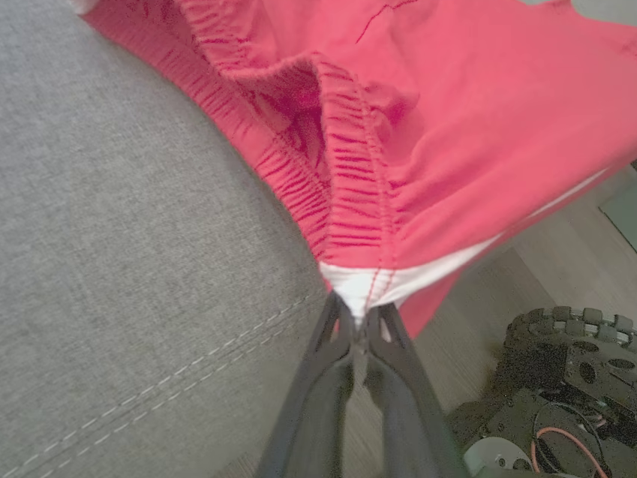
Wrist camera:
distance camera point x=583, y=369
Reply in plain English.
That's 40.9 cm.
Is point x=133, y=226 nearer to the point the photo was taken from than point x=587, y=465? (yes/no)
Yes.
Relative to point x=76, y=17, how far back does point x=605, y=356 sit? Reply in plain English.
Close to 25.2 cm.
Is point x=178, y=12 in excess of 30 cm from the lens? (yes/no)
No.
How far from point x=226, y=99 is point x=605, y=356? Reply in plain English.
The distance is about 50.1 cm.
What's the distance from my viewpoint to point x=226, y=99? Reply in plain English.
I'd say 15.9 cm.
